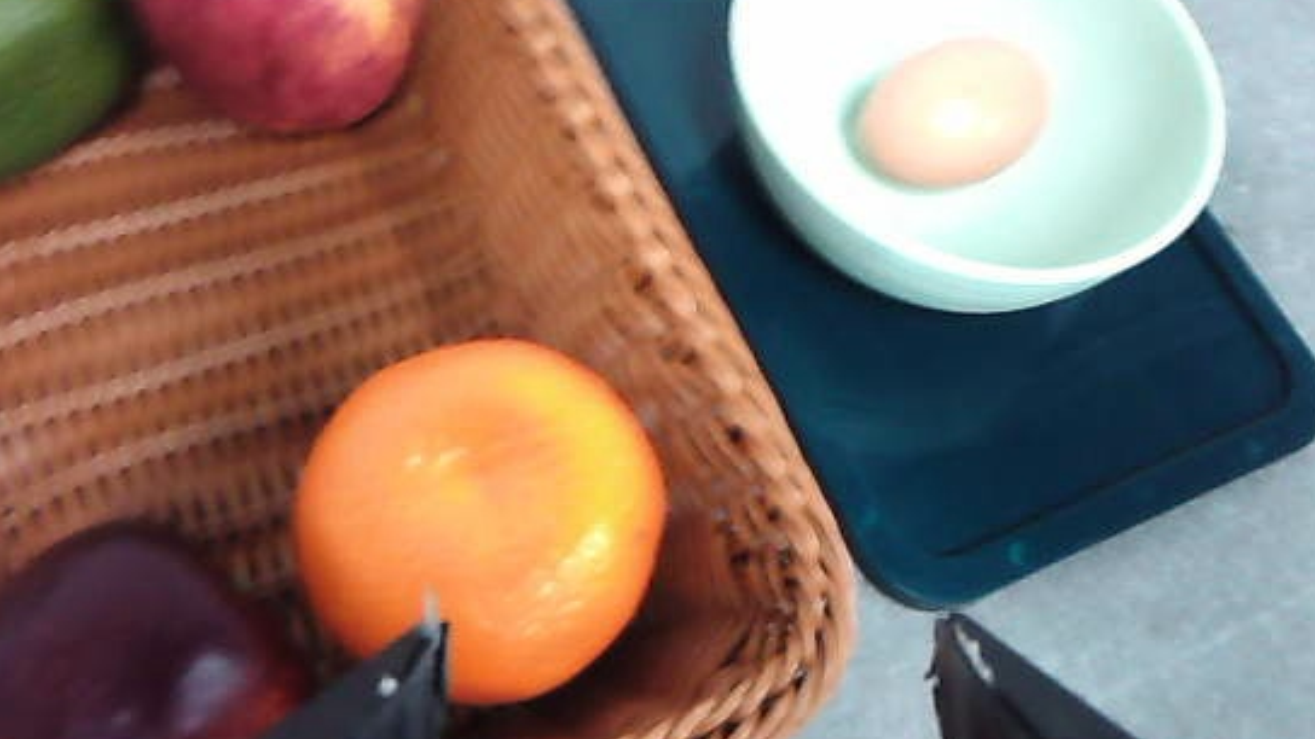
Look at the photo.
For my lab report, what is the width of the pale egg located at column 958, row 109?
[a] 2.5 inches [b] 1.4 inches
[a] 2.5 inches
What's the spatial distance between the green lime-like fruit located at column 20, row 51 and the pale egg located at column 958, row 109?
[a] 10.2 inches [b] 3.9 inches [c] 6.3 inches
[a] 10.2 inches
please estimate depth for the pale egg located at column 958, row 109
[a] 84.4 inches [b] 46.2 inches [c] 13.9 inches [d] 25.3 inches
[c] 13.9 inches
